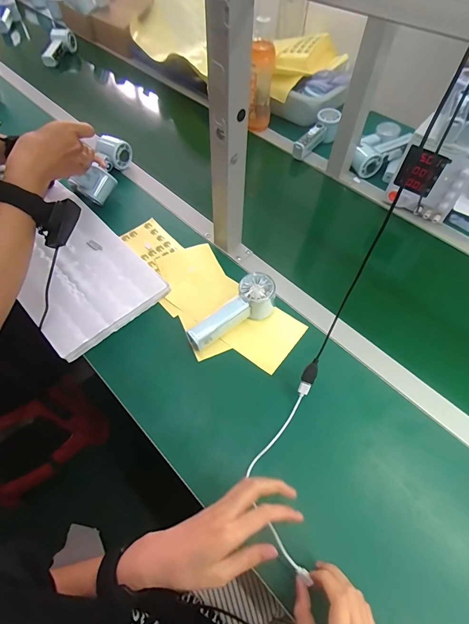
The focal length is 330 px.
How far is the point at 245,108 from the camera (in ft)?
1.423

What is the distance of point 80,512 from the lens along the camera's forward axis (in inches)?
40.46

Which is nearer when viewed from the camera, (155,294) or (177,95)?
(155,294)

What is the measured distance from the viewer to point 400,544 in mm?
387

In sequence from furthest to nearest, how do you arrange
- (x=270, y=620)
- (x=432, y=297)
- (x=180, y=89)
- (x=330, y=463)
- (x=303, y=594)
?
(x=180, y=89), (x=432, y=297), (x=270, y=620), (x=330, y=463), (x=303, y=594)

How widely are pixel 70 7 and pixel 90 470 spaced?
163.6 centimetres

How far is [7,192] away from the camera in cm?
42.9

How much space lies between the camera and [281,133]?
91.3 cm

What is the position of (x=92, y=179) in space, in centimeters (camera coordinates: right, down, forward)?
(-27.7, -25.9, 65.3)

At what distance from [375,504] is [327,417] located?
0.113 m

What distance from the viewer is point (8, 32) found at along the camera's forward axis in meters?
1.295

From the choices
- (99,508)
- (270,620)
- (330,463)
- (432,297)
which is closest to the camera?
(330,463)

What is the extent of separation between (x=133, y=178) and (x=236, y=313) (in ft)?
1.617

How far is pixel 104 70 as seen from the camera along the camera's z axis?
1.465m

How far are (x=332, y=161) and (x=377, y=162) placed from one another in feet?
0.351

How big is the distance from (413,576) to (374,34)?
77.9 centimetres

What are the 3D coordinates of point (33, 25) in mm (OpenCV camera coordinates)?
(-856, -1223, 1426)

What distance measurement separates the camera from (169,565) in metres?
0.313

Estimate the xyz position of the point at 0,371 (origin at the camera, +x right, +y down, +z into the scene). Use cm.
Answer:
(-48.8, 12.4, 69.9)

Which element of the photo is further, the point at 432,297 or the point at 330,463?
the point at 432,297

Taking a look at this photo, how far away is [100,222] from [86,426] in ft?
2.269

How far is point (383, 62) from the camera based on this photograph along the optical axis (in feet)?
1.942

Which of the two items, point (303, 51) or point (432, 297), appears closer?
point (432, 297)
